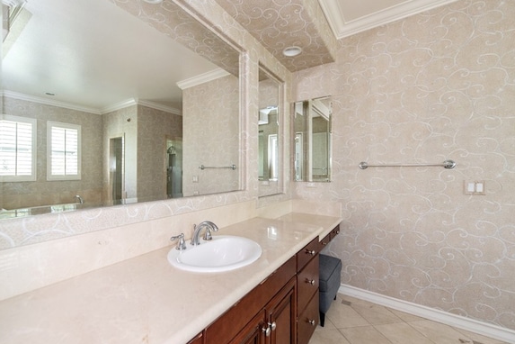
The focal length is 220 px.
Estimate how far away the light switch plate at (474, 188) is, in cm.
163.8
